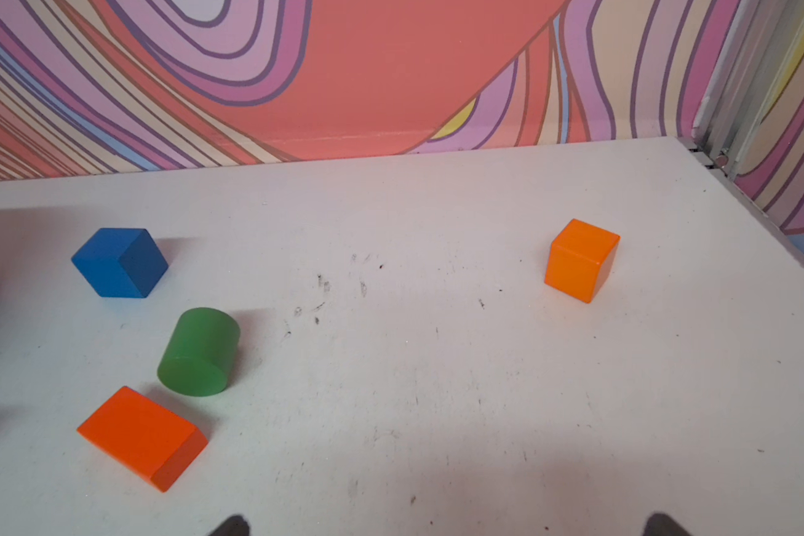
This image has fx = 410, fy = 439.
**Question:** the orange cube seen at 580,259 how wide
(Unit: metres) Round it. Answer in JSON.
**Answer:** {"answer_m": 0.04}

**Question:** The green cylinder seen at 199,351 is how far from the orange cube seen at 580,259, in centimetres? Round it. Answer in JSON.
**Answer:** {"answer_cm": 20}

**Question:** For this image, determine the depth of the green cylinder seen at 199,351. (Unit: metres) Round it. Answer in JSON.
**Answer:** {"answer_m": 0.20}

